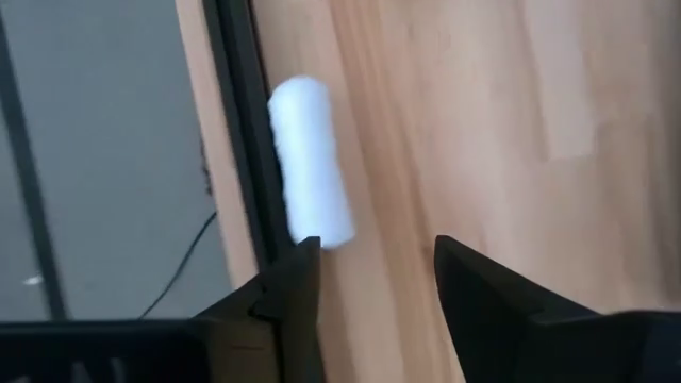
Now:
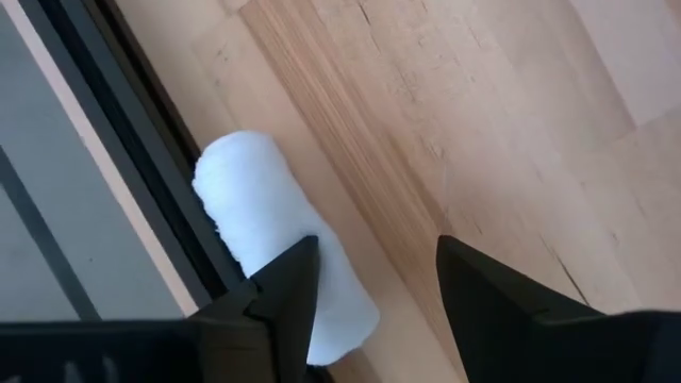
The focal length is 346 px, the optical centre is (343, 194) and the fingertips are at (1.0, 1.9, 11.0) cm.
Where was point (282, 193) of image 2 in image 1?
[321, 138]
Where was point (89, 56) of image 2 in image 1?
out of view
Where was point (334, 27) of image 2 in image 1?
[387, 31]
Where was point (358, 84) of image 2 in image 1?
[389, 74]
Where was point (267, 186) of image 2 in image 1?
[314, 130]
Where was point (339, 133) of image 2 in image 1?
[367, 100]
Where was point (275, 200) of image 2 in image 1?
[315, 142]
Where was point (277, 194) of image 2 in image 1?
[318, 138]
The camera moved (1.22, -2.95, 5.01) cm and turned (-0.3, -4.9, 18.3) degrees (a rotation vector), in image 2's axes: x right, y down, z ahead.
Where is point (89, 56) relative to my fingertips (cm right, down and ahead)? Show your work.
Match in image 1: out of view, so can't triangulate
Depth ≈ 11.0 cm
Right of the camera = (x - centre x) * depth / focal length = (89 - 343) * 11.0 / 346 = -8.1 cm
Down from the camera = (y - centre y) * depth / focal length = (56 - 194) * 11.0 / 346 = -4.4 cm
From the fingertips = (right, down, depth) - fingertips = (-8.1, -4.4, 11.0) - (1.0, 1.9, 11.0) = (-9.1, -6.3, 0.0) cm
If I closed now, would that point be between the fingertips? no
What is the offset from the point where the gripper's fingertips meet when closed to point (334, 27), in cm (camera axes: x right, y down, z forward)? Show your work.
Match in image 1: (387, 31)
Lens distortion: small
Without the rotation = (387, 31) rotated by (0.3, 4.9, -18.3) degrees = (362, 17)
Disparity in x = 362 - 334 = 28 px
Pixels from centre = 362 - 343 = 19 px
Depth = (focal length * move right - pixels from centre * move ahead) / disparity = (346 * 1.22 - 19 * 5.01) / 28 = (422.12 - 95.19) / 28 = 326.93 / 28 = 11.7 cm
Right of the camera = (x - centre x) * depth / focal length = (334 - 343) * 11.7 / 346 = -0.3 cm
Down from the camera = (y - centre y) * depth / focal length = (27 - 194) * 11.7 / 346 = -5.6 cm
From the fingertips = (right, down, depth) - fingertips = (-0.3, -5.6, 11.7) - (1.0, 1.9, 11.0) = (-1.3, -7.5, 0.7) cm
If I closed now, would that point be between the fingertips? no
